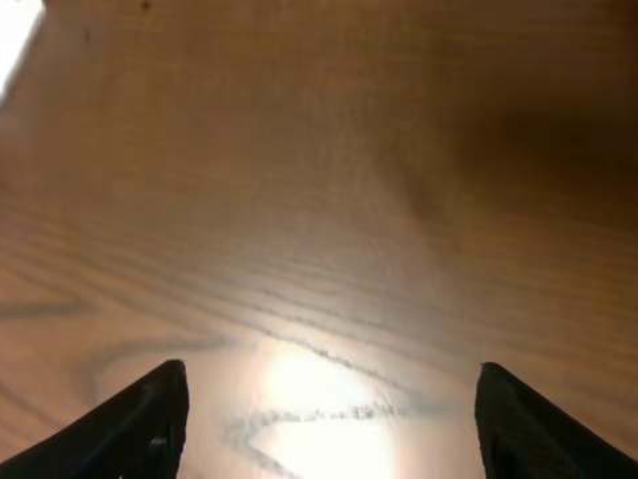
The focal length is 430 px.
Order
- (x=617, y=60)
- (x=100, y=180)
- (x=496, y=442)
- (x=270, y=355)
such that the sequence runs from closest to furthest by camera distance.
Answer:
(x=496, y=442) → (x=617, y=60) → (x=270, y=355) → (x=100, y=180)

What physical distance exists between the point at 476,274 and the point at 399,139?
6.9 centimetres

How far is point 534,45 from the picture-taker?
0.175 meters

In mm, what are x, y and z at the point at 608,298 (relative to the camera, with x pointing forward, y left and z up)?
(172, -119, -24)

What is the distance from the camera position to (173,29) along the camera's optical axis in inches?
8.59

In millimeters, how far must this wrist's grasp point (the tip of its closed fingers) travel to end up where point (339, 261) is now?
109

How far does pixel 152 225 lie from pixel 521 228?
0.179 meters

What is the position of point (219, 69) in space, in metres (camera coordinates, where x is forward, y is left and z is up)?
(0.213, 0.049, 0.083)

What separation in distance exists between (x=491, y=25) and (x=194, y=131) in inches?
5.72

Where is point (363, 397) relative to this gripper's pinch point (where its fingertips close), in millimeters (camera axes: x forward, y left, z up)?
(106, -18, -39)

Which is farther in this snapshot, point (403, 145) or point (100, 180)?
point (100, 180)

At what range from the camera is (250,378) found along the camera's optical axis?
0.216 meters

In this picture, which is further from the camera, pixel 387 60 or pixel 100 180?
pixel 100 180

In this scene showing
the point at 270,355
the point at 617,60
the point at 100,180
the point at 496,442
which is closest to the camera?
the point at 496,442

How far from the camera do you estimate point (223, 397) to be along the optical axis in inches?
8.68

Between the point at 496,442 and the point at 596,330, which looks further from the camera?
the point at 596,330

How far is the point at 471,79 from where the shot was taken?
0.599ft

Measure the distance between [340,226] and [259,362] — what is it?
0.079m

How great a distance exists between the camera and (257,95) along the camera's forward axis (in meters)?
0.208

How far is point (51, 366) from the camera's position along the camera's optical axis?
248 mm

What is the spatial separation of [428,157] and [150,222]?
0.144 meters

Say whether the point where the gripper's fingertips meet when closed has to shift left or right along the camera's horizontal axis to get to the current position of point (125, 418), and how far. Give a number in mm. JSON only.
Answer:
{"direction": "left", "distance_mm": 34}

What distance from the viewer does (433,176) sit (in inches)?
7.42

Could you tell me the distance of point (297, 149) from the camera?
0.204 m

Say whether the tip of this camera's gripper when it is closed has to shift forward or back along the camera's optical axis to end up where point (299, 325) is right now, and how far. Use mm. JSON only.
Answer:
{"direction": "forward", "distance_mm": 113}

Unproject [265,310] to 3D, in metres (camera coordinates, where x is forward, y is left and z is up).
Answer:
(0.212, 0.026, -0.035)

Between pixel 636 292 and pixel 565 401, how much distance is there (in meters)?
0.054
